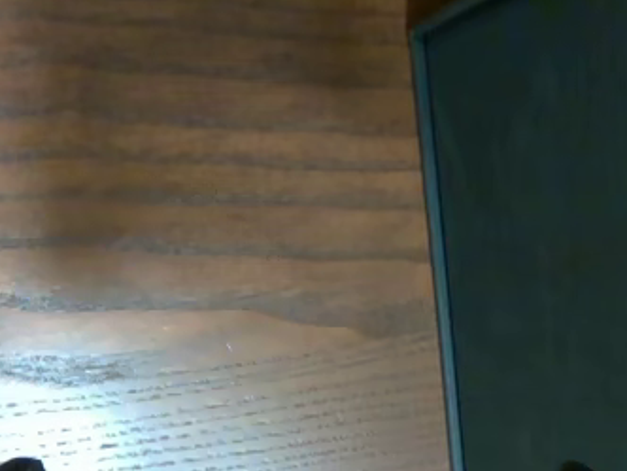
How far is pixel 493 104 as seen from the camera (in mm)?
141

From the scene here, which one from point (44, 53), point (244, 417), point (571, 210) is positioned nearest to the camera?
point (571, 210)

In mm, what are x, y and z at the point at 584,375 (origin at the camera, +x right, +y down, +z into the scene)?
(55, 28, 124)

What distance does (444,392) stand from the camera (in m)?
0.185

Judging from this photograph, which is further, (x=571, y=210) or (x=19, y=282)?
(x=19, y=282)

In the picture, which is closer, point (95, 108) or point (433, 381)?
point (95, 108)

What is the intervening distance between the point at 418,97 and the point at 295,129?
0.116 feet

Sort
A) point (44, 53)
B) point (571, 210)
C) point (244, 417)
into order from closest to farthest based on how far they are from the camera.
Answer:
point (571, 210) < point (44, 53) < point (244, 417)

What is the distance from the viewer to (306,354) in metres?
0.173

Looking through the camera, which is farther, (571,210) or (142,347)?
(142,347)

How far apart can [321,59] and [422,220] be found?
0.053 meters

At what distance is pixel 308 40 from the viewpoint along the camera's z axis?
165mm

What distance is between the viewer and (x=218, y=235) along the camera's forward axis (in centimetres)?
16.4

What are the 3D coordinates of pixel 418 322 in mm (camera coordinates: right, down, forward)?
(31, 26, 181)

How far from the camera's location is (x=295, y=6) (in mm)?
163

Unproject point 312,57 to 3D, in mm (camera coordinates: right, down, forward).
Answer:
(0, -47, 166)

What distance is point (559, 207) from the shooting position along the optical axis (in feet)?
0.408

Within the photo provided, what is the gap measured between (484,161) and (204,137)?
0.070 meters

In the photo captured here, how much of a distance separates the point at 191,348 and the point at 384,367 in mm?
57

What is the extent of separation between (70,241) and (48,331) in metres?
0.024

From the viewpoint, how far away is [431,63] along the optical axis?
0.551ft

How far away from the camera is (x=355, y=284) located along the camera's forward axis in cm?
17.5

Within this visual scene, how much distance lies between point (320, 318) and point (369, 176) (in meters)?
0.042
